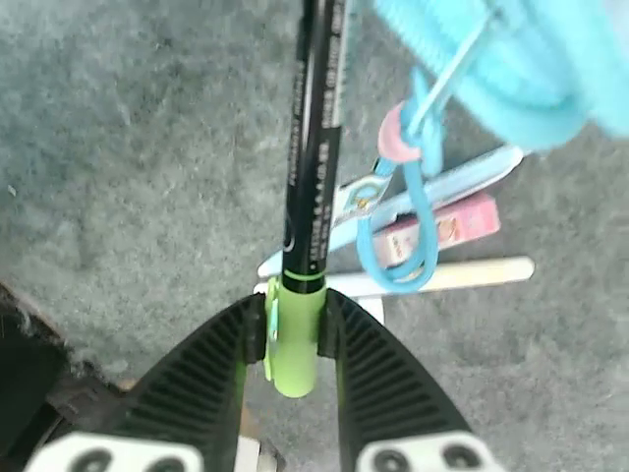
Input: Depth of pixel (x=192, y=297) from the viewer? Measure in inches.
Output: 9.4 in
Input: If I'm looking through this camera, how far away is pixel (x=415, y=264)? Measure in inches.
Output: 8.7 in
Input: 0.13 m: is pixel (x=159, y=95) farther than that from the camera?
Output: Yes
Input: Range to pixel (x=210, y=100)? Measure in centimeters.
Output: 19.8 cm
